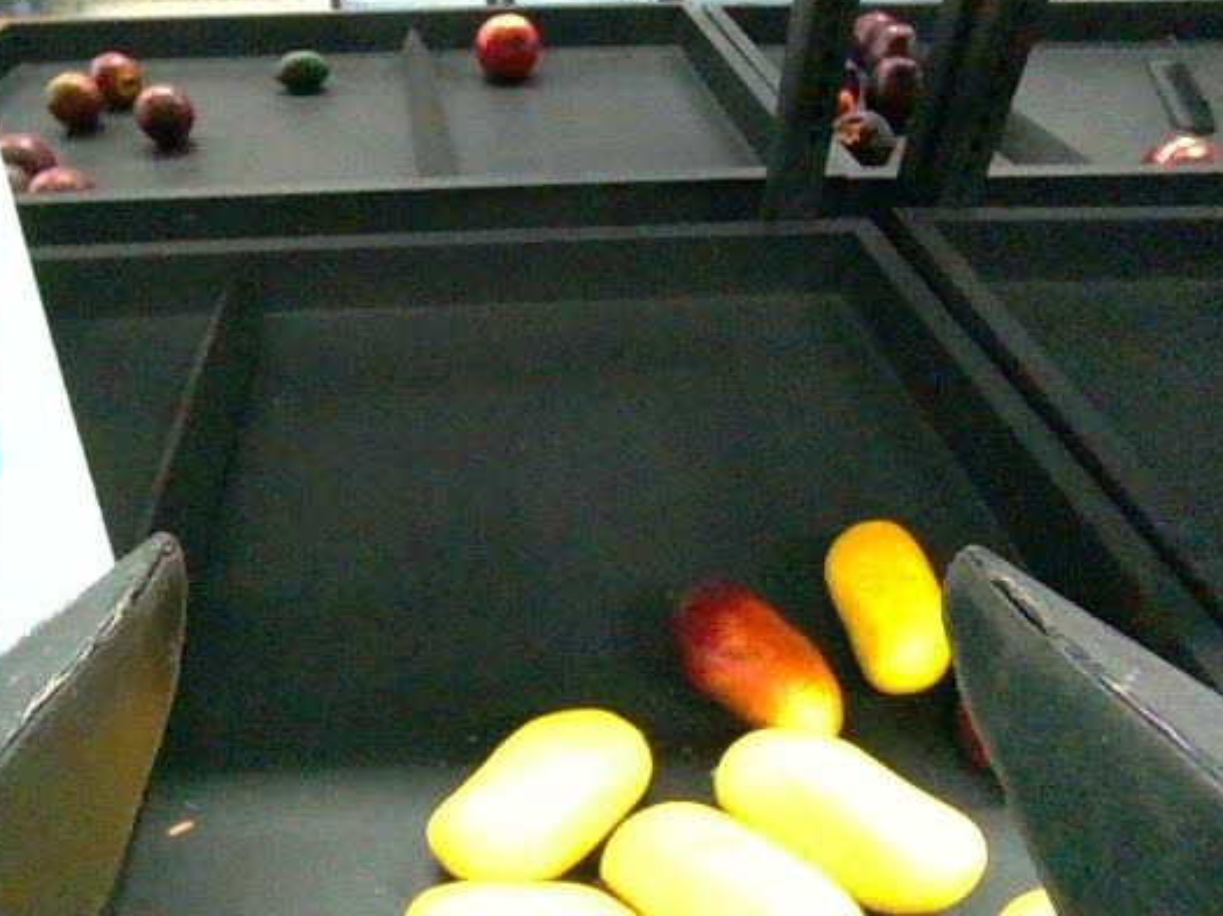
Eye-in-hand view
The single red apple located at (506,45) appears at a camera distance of 140.3 cm.
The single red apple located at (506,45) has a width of 10.4 cm.
